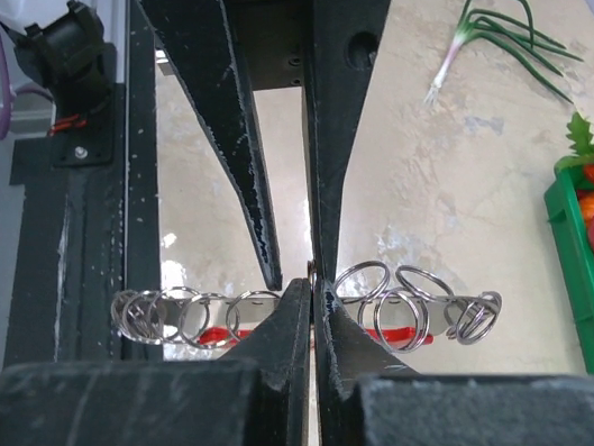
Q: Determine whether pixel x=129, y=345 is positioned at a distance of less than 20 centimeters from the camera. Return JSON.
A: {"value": false}
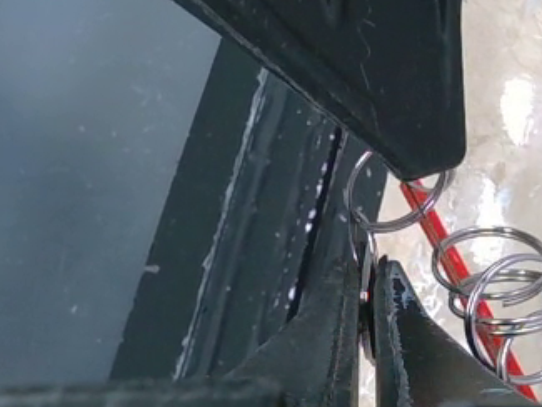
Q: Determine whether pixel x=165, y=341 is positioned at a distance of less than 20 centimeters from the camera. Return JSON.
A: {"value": false}
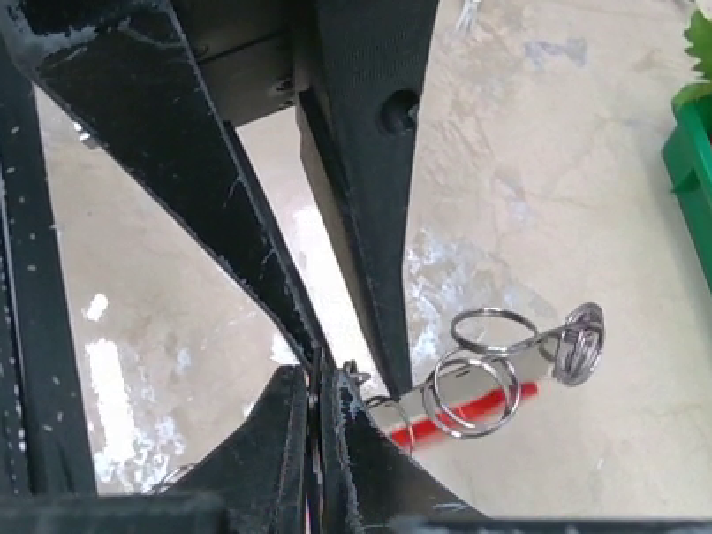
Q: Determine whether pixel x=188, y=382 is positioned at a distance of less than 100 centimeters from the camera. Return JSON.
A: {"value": true}
